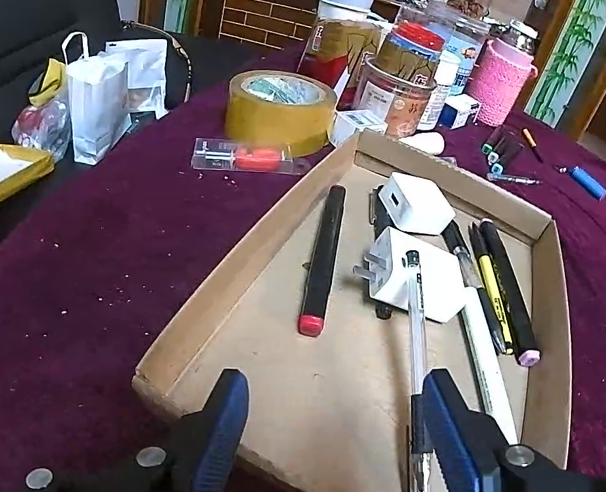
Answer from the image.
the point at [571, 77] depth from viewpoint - 1181 mm.
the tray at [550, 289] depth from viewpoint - 271 mm.
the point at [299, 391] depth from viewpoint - 203 mm.
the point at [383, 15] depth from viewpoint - 1133 mm.
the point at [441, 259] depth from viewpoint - 253 mm.
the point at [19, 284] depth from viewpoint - 211 mm.
